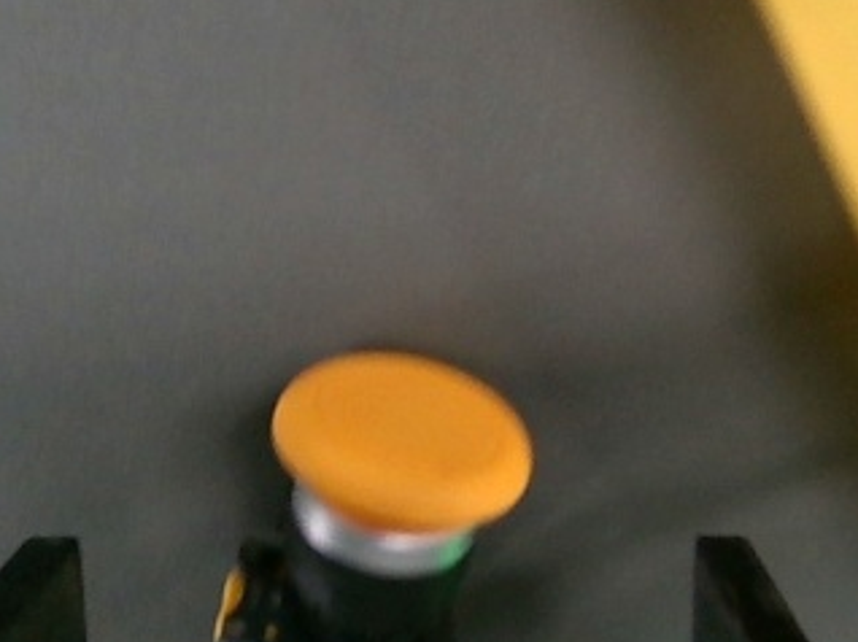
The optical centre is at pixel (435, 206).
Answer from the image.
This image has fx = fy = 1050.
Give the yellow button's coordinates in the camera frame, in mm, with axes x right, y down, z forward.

[-5, 35, 152]

